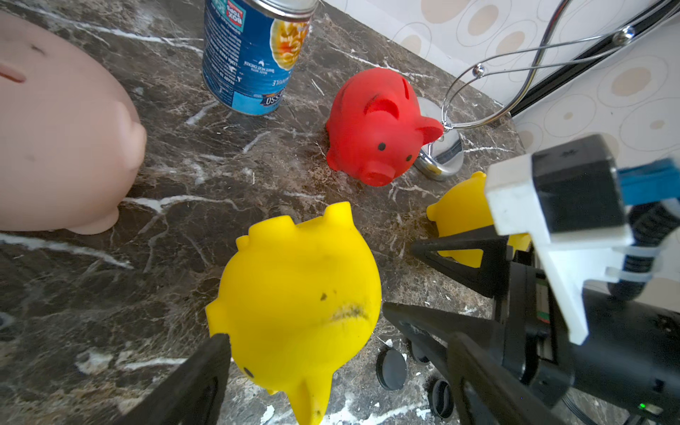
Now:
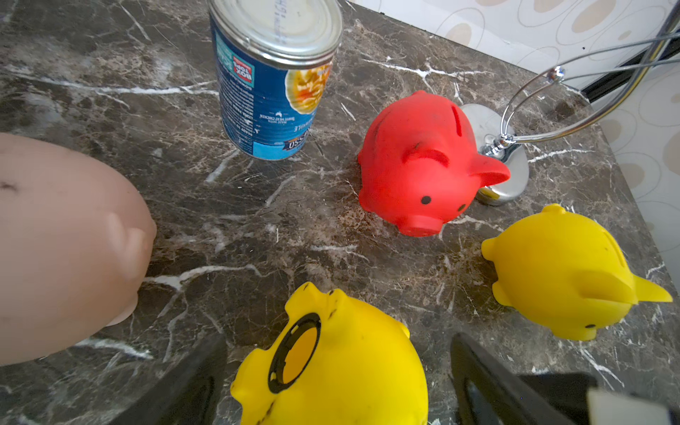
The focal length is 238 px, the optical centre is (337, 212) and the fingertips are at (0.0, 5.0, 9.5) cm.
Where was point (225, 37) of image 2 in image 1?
out of view
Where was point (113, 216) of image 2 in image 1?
[122, 105]
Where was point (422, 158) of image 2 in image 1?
[379, 110]
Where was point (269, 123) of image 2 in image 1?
[252, 71]
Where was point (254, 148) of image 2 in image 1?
[233, 99]
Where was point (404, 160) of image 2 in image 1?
[365, 112]
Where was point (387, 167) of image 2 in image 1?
[351, 121]
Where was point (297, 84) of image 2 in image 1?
[280, 34]
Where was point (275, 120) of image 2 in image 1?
[257, 69]
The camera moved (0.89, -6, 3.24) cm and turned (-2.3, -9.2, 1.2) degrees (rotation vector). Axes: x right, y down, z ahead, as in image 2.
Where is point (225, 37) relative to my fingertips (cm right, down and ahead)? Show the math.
Same point in image 1: out of view, so can't triangulate
Depth by eye ≈ 13.6 cm
Right of the camera ≈ -6.4 cm
Down from the camera ≈ -9.3 cm
From the fingertips = (right, down, depth) - fingertips = (-6.4, -9.3, 13.6) - (0.0, 5.0, 9.5) = (-6.4, -14.3, 4.1) cm
Between the fingers? no
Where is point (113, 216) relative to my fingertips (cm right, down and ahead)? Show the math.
Same point in image 1: (122, 105)
Lens distortion: small
Corrected for the turn = (122, 105) rotated by (2.3, 9.2, -1.2) degrees = (178, 111)
Shift in y = 111 - 216 = -105 px
Pixels from centre = 111 - 212 = -101 px
Depth = (focal length * move down - pixels from centre * move ahead) / shift = (238 * (-6) - (-101) * 3.24) / (-105) = (-1428 - (-327.24)) / (-105) = -1100.76 / (-105) = 10.5 cm
Right of the camera = (x - centre x) * depth / focal length = (113 - 337) * 10.5 / 238 = -9.9 cm
Down from the camera = (y - centre y) * depth / focal length = (216 - 212) * 10.5 / 238 = 0.2 cm
From the fingertips = (right, down, depth) - fingertips = (-9.9, 0.2, 10.5) - (0.0, 5.0, 9.5) = (-9.9, -4.8, 1.0) cm
Between the fingers? no
